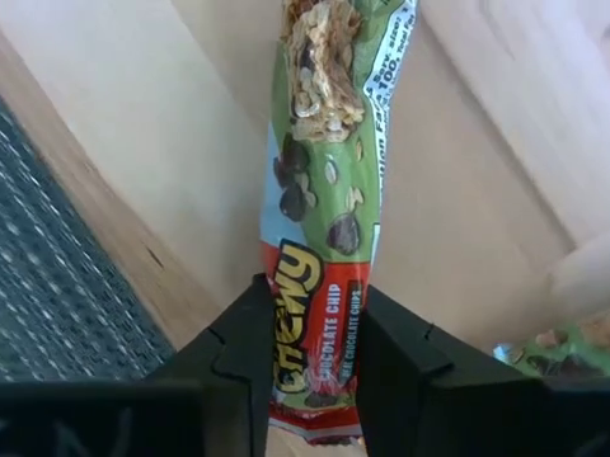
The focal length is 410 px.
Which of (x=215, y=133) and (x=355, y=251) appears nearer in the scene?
(x=355, y=251)

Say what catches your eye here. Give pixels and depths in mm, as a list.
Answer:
- granola bar [325, 191]: 81 mm

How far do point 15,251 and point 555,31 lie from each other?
0.535 ft

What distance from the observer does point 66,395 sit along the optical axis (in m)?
0.033

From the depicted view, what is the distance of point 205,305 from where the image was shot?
0.119 metres

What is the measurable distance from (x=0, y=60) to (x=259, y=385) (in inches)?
4.59

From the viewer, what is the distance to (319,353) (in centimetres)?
8.6

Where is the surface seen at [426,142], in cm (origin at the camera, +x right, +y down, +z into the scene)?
(3.3, -2.4, 11.6)

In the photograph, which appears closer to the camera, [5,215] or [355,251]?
[355,251]

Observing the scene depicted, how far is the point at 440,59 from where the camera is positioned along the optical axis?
4.48 inches

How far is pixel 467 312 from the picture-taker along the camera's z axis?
0.122 metres

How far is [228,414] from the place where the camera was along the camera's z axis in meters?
0.040

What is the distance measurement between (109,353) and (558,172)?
13.8 centimetres

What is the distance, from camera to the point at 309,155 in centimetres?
8.1

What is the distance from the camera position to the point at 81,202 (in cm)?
11.5

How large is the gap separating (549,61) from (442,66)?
28mm

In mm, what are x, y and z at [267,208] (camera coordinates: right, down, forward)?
(-8, -4, 86)

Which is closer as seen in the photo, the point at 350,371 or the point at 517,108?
the point at 350,371
